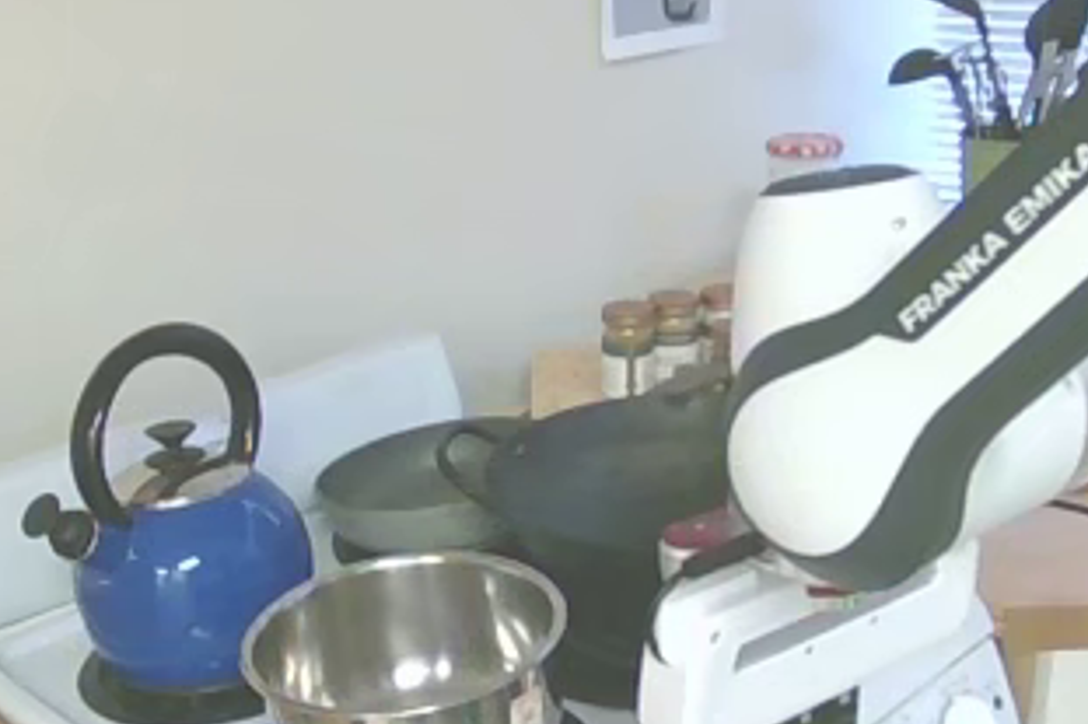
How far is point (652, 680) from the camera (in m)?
0.624
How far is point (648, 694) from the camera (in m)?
0.628
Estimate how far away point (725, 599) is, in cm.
60.8
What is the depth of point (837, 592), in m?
0.628
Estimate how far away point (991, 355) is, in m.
0.425
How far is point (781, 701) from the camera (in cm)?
64.2
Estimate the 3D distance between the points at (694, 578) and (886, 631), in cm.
13.0
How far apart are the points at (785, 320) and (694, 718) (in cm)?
18.1
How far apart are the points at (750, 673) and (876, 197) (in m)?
0.218
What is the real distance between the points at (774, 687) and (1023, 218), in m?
0.289
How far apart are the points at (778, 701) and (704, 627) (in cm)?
7.0
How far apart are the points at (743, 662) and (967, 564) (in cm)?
14.7
